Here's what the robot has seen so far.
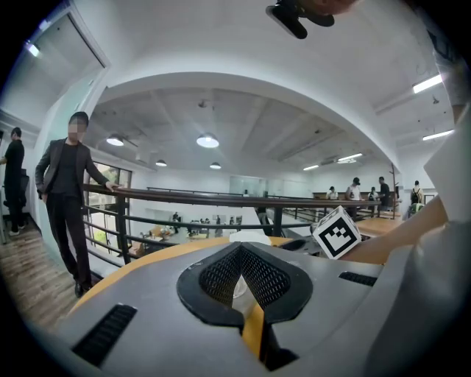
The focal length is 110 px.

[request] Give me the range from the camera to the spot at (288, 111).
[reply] about 2.73 m
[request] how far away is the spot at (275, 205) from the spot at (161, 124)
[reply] about 4.50 m
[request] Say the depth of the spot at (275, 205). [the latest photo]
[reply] about 0.84 m
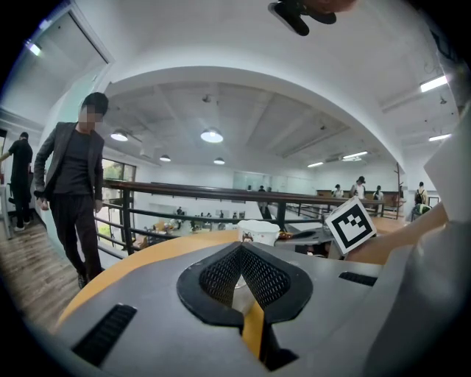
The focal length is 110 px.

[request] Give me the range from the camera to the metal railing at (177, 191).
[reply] about 0.73 m
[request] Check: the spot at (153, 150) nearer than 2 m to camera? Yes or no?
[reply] no
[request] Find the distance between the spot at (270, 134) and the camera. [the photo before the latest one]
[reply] about 4.01 m
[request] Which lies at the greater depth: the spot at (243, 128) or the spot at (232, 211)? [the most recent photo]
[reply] the spot at (232, 211)
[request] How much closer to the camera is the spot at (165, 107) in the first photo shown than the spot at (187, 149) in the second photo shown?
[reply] 2.66 m
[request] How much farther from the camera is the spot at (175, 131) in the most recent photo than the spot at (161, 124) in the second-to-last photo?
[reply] 0.82 m
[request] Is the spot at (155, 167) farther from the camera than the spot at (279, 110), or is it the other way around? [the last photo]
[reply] the spot at (155, 167)
